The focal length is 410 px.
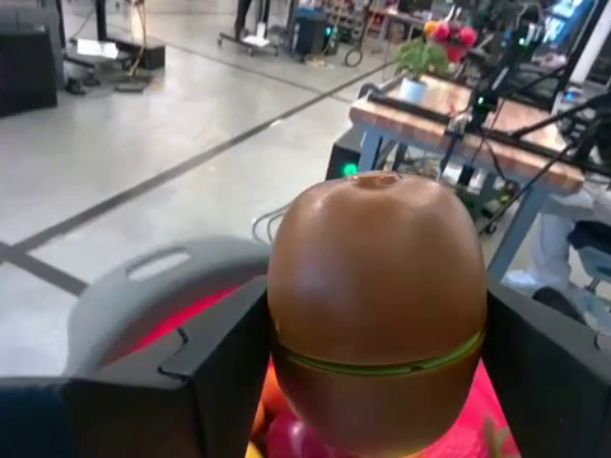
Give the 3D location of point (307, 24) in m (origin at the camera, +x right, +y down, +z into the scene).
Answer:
(0.034, -2.664, 5.400)

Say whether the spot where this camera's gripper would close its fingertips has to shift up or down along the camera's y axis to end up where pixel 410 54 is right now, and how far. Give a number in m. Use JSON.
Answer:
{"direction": "up", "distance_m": 0.656}

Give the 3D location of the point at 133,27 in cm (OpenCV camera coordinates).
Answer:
(-180.1, -211.9, 448.0)

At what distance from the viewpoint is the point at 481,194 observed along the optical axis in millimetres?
2388

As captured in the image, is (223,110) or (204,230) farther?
(223,110)

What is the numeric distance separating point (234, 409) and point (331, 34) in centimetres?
614.8

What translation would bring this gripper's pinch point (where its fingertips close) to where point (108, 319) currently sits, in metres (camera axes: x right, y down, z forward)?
(-0.095, 0.015, 0.057)

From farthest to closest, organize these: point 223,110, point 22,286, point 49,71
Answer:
point 223,110 > point 49,71 > point 22,286

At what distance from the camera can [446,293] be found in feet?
0.26

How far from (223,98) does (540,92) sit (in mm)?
2661

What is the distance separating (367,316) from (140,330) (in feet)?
0.42

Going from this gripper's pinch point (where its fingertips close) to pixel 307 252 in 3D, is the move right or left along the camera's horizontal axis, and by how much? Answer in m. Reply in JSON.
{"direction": "left", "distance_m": 0.019}

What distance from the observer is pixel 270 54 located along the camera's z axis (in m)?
5.52

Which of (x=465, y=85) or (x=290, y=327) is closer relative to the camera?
(x=290, y=327)

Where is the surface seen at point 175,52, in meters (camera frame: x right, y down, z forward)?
(-1.461, -1.989, 4.786)

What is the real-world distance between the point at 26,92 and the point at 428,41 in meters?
2.66

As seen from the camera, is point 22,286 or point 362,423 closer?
point 362,423

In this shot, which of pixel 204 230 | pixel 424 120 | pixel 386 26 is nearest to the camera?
pixel 424 120

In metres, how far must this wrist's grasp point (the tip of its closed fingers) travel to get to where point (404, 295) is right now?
0.03

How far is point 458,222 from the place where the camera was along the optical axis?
8.4 centimetres

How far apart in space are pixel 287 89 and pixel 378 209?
4614 mm

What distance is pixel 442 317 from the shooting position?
0.08m

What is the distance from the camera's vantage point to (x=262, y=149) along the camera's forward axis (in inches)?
118.06

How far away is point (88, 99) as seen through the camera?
3240 mm

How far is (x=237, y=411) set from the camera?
8.0cm

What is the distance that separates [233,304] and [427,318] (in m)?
0.04

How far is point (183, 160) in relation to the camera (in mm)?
2662
